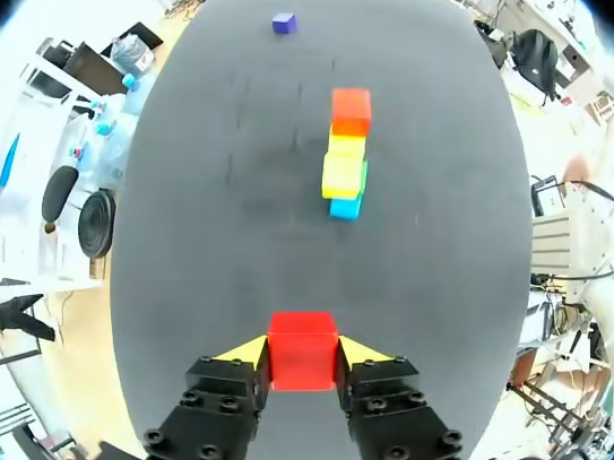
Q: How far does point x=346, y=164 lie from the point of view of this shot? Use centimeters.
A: 19.3 cm.
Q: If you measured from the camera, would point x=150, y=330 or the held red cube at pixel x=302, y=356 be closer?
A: The held red cube at pixel x=302, y=356.
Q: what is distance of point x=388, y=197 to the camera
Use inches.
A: 10.8 in.
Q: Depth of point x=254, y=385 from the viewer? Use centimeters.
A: 7.0 cm.
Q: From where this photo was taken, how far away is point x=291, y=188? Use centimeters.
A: 28.6 cm.
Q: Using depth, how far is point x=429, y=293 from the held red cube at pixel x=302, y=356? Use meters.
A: 0.224 m.
